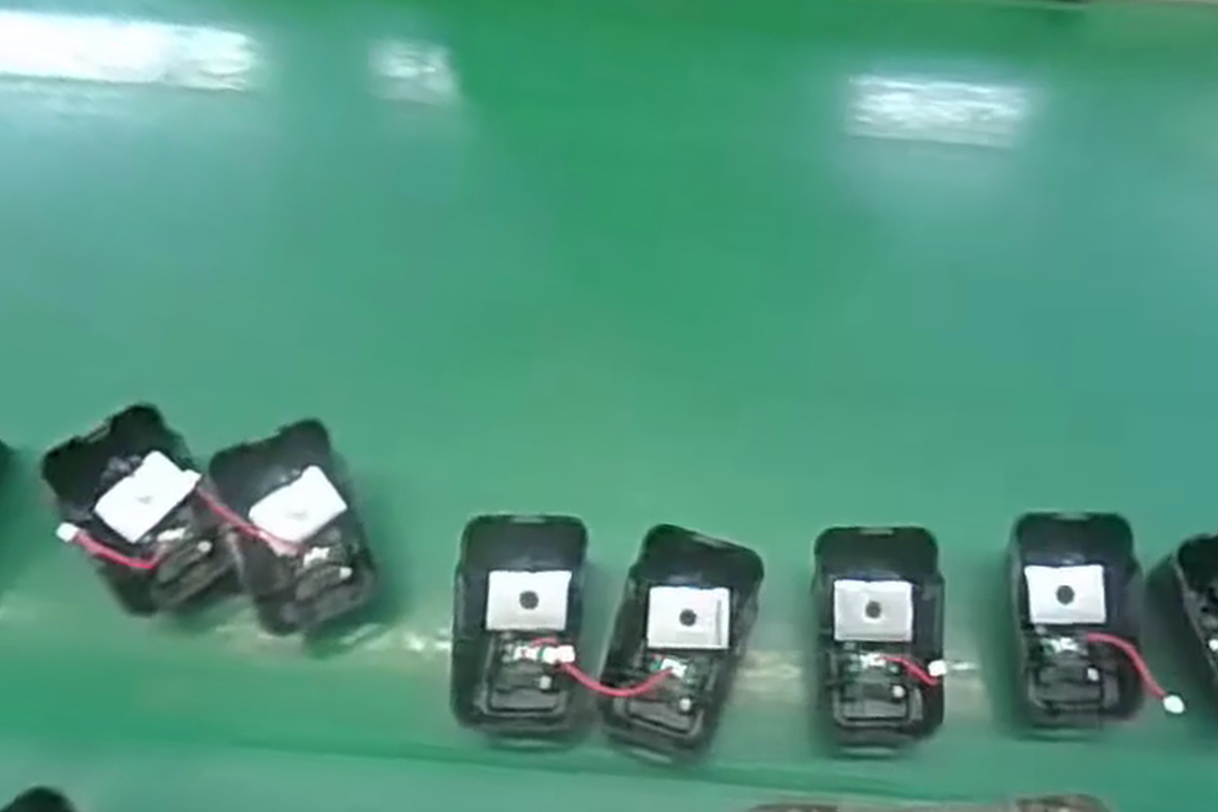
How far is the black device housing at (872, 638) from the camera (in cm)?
36.6
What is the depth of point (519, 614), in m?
0.34
